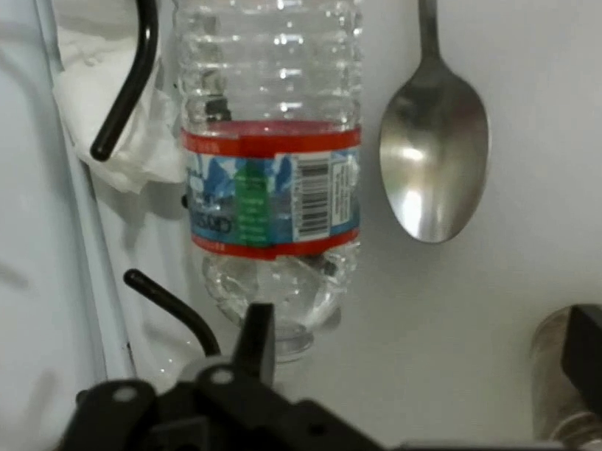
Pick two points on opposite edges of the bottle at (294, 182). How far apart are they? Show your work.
True size ≈ 6.0 cm
Opposite edges: (187, 182), (357, 182)
Size in the image = 357 − 187 = 170 px
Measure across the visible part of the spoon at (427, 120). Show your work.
True size ≈ 3.9 cm
Opposite edges: (384, 115), (488, 128)
Size in the image = √((488 − 384)² + (128 − 115)²) = 105 px
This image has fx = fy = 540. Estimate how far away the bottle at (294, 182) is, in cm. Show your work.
Distance = focal length × true size ÷ size in the image = 540 × 6.0 ÷ 170 = 19.1 cm
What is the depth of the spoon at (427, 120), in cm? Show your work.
Distance = focal length × true size ÷ size in the image = 540 × 3.9 ÷ 105 = 20.1 cm
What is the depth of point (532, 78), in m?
0.196
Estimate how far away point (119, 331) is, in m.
0.312
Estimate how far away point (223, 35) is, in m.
0.177
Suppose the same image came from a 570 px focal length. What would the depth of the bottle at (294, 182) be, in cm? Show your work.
Distance = focal length × true size ÷ size in the image = 570 × 6.0 ÷ 170 = 20.1 cm
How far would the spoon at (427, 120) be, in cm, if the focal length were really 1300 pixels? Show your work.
Distance = focal length × true size ÷ size in the image = 1300 × 3.9 ÷ 105 = 48.3 cm
